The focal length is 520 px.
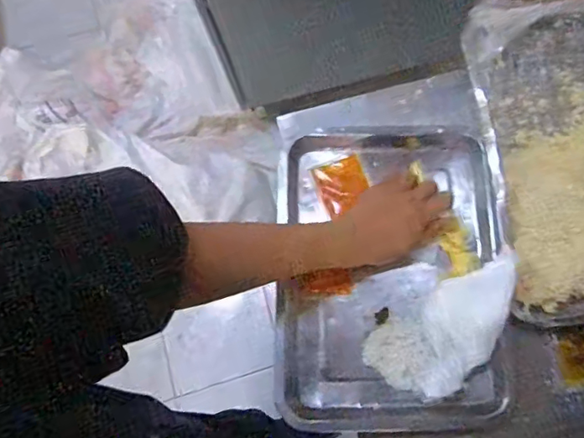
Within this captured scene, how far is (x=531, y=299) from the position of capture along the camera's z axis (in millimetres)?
558

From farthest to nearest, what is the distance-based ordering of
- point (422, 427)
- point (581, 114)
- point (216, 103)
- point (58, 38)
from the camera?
point (58, 38), point (216, 103), point (581, 114), point (422, 427)

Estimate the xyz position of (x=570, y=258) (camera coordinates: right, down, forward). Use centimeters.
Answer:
(30.9, 4.4, 55.2)

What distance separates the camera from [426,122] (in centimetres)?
64.5

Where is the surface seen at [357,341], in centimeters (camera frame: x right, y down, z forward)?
(7.7, 14.3, 60.5)

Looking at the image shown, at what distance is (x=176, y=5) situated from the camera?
5.420ft

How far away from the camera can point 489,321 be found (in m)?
0.543

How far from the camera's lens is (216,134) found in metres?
1.577

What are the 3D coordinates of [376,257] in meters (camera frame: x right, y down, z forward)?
(0.097, 0.044, 0.591)

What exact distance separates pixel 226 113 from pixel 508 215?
1.118 m

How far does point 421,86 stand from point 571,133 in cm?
19.6

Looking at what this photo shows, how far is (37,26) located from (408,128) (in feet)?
5.297

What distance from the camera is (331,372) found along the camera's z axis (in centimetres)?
59.7

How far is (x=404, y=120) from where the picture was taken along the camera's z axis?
0.653 meters

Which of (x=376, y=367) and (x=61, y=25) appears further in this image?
(x=61, y=25)

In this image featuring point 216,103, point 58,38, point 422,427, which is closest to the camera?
point 422,427

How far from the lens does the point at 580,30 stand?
0.627 m

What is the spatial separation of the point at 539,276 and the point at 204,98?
1.226m

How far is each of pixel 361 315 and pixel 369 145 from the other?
212mm

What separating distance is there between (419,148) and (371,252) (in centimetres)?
15.6

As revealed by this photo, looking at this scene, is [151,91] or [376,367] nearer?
[376,367]

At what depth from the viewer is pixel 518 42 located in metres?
0.630
